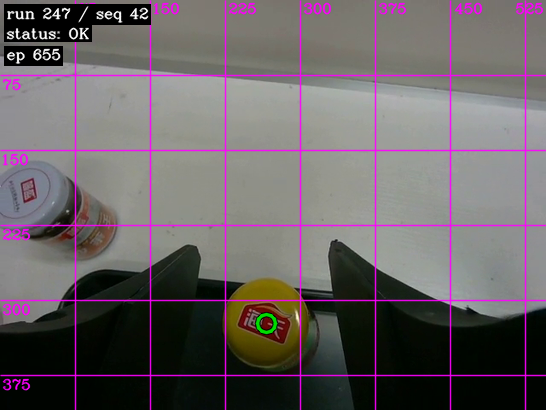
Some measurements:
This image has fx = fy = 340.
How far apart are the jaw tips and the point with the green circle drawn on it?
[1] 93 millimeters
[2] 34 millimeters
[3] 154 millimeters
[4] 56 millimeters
[2]
